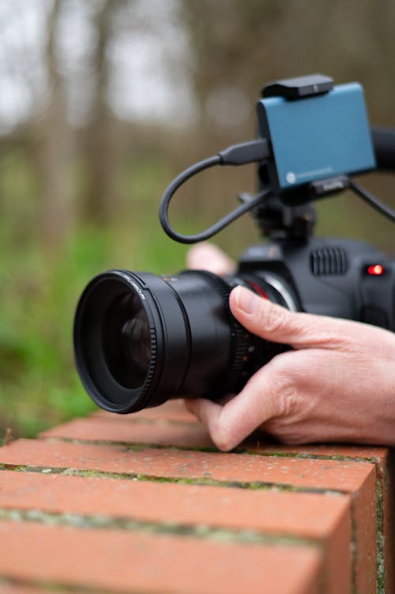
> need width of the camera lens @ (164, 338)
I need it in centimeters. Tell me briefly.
Around 7.1 centimetres, I'd say.
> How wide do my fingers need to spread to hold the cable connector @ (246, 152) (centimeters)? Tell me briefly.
Looks like 1.2 centimetres.
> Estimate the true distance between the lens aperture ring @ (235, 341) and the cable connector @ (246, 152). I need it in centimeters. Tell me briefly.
Looks like 11.3 centimetres.
